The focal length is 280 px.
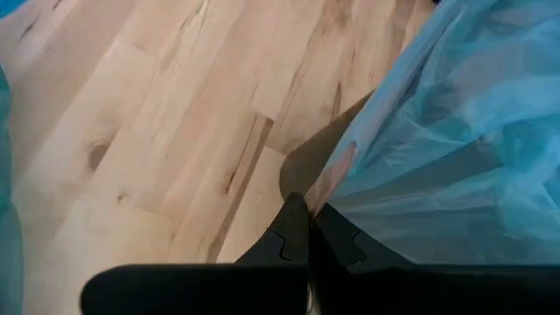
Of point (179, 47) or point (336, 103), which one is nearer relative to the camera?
point (179, 47)

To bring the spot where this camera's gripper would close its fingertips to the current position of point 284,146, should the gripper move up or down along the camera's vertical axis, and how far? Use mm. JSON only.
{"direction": "up", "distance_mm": 34}

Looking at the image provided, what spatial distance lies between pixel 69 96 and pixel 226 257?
0.204 metres

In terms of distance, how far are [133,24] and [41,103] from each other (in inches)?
4.41

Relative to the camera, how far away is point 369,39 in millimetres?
394

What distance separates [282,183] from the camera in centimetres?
31.0

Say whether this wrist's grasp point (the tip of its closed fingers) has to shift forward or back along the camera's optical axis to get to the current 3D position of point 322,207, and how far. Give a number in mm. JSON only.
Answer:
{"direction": "back", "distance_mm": 19}

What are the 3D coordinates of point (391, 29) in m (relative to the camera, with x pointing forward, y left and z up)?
(0.414, -0.161, 0.193)

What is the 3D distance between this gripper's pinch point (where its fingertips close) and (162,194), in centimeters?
19.7

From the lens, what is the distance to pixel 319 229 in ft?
0.256

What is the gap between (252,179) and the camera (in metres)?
0.298

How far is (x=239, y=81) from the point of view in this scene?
31.1cm

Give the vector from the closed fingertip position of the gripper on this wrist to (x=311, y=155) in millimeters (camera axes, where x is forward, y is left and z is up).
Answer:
(220, -24, 25)

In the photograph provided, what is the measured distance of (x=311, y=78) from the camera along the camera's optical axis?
34.7 cm

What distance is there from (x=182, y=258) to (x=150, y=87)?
0.167 m

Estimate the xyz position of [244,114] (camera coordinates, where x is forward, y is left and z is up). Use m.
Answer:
(0.307, 0.041, 0.050)

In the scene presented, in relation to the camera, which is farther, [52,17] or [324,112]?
[324,112]

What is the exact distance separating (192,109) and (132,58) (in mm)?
75

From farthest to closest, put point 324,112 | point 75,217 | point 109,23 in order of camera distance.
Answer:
point 324,112 > point 109,23 > point 75,217

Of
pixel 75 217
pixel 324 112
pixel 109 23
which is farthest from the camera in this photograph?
pixel 324 112

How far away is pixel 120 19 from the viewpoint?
0.903 feet

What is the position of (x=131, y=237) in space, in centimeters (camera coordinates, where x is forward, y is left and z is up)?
(24.8, 13.3, -6.8)

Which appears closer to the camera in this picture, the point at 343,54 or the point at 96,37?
the point at 96,37

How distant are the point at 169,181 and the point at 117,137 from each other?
6.1cm

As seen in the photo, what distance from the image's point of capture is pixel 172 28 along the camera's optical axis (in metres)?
0.293

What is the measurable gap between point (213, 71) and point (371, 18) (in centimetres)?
24.9

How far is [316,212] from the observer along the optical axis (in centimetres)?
8.8
